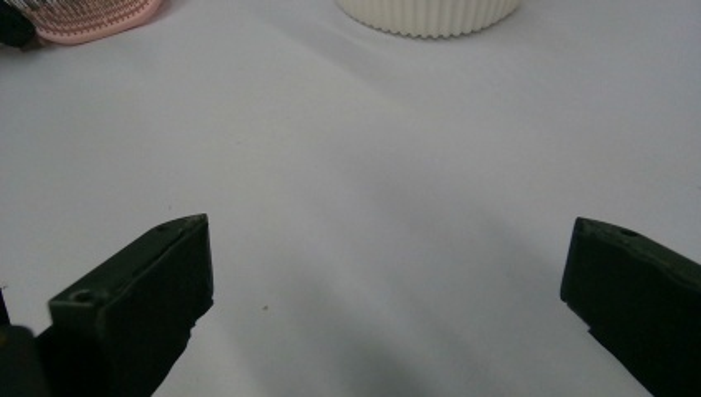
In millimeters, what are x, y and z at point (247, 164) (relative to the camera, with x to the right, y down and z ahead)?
(-56, -18, 195)

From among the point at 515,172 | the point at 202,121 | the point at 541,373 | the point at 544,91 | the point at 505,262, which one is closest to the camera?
the point at 541,373

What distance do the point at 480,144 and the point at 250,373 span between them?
14.7 cm

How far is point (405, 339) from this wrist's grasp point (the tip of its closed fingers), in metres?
0.05

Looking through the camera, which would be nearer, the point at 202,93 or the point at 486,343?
the point at 486,343

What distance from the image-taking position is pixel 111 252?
17.3 centimetres

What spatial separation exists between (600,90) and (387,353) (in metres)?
0.18

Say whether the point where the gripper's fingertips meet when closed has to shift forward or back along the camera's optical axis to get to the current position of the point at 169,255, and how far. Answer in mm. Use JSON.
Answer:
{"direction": "back", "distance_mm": 42}

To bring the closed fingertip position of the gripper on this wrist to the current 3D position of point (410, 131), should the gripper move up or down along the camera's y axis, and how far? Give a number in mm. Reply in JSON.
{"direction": "up", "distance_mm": 42}

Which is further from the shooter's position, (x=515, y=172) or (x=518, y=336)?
(x=515, y=172)

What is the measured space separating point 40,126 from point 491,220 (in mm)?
290

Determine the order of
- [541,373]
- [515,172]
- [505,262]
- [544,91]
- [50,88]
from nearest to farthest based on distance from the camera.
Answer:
[541,373]
[505,262]
[515,172]
[544,91]
[50,88]

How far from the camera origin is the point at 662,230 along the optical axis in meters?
0.14

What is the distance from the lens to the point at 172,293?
71 mm

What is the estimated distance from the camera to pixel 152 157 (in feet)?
0.69

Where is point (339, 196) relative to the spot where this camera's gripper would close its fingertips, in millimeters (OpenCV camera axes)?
(-14, -8, 63)

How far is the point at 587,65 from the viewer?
0.21 meters

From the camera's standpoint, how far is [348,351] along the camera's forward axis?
0.438ft

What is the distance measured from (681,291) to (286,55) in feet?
0.80

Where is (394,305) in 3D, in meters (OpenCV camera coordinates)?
(0.017, 0.042, 0.141)

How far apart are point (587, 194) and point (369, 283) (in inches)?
4.14

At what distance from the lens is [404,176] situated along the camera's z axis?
0.582 ft

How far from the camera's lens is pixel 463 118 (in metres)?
0.20

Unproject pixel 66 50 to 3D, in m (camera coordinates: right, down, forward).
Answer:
(-0.235, -0.123, 0.297)

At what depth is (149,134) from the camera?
0.22m

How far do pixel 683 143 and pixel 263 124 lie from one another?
21.4cm

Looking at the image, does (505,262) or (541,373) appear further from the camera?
(505,262)
